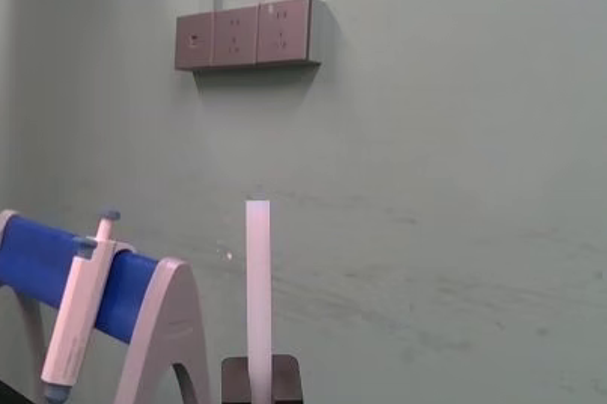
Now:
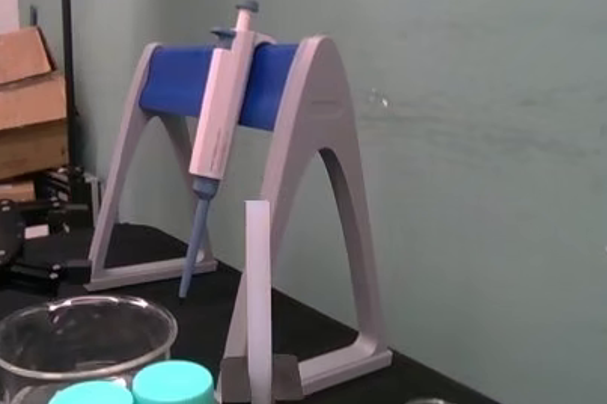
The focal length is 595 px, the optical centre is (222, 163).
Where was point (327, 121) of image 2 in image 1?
[180, 338]
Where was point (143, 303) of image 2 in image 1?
out of view
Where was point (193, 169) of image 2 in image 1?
[46, 375]
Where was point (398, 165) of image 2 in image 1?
[239, 316]
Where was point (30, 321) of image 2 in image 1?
out of view
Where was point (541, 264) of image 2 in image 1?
out of view
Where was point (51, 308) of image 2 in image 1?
out of view
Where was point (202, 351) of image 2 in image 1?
out of view
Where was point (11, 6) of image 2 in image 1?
out of view
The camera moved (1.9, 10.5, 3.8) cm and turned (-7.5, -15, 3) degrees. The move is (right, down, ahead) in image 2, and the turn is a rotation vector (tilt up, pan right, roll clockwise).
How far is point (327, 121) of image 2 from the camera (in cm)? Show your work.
In image 1: (180, 338)
Lens distortion: small
Corrected for the turn = (180, 338) rotated by (7.5, 15, -3) degrees = (344, 256)
Shift in y = 256 - 121 = 135 px
Pixels from centre = 256 - 163 = 93 px
Depth = (focal length × move down - pixels from centre × move ahead) / shift = (595 × 10.5 - 93 × 3.8) / 135 = (6247.5 - 353.4) / 135 = 5894.1 / 135 = 43.7 cm
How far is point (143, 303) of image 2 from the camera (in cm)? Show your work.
In image 1: out of view, so can't triangulate
Estimated depth ≈ 34.0 cm
